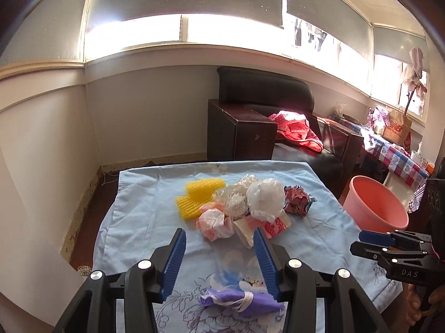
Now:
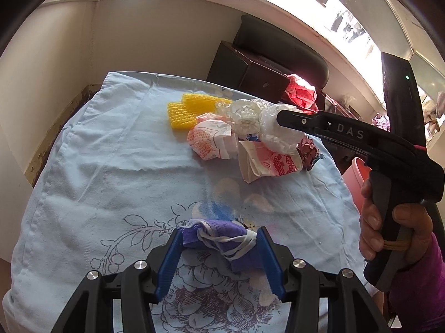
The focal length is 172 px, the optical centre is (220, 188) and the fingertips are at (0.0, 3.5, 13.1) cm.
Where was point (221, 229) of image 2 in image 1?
[225, 298]
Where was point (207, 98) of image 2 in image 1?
[204, 184]
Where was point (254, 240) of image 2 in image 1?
[250, 299]
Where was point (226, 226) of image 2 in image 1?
[228, 296]
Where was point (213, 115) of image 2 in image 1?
[211, 204]
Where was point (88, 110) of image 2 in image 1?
[114, 213]
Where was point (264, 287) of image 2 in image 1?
[270, 322]
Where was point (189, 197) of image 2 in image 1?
[206, 271]
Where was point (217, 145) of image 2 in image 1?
[217, 231]
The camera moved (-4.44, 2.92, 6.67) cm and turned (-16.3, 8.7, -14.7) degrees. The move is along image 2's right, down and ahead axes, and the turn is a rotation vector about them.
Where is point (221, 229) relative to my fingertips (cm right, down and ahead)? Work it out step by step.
Same point in image 1: (225, 298)
Lens distortion: significant, but it mostly cancels in the depth
Corrected for the turn = (225, 298) rotated by (16.3, -8.7, 14.7) degrees = (180, 235)
Shift in x = 180 - 221 = -41 px
Pixels from centre = 180 - 220 = -40 px
Depth = (focal length · move right - pixels from centre · move ahead) / shift = (172 · (-4.44) - (-40) · 6.67) / (-41) = (-763.68 - (-266.8)) / (-41) = -496.88 / (-41) = 12.1 cm
Right of the camera = (x - centre x) · depth / focal length = (221 - 220) · 12.1 / 172 = 0.1 cm
Down from the camera = (y - centre y) · depth / focal length = (229 - 188) · 12.1 / 172 = 2.9 cm
From the fingertips = (right, down, depth) - fingertips = (0.1, 2.9, 12.1) - (0.0, 3.5, 13.1) = (0.1, -0.6, -1.0) cm
Between the fingers? yes
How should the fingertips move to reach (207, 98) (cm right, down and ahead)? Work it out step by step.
Same point in image 1: (204, 184)
Lens distortion: too large to triangulate
Depth by eye ≈ 24.2 cm
Right of the camera ≈ -2.1 cm
Down from the camera ≈ -14.2 cm
From the fingertips = (right, down, depth) - fingertips = (-2.1, -14.2, 24.2) - (0.0, 3.5, 13.1) = (-2.1, -17.7, 11.1) cm
Between the fingers? no
